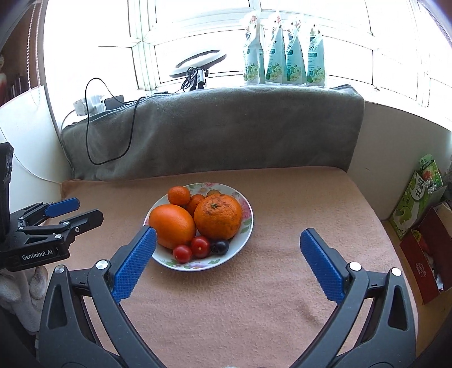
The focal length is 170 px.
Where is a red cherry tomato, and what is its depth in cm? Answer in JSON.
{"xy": [200, 243], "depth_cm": 22.2}
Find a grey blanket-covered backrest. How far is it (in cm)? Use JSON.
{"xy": [250, 127], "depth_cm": 32.6}
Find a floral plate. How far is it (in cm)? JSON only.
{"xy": [162, 254], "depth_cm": 22.3}
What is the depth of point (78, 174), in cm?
42.2
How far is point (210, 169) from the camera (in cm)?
39.2
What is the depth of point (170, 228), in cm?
22.2
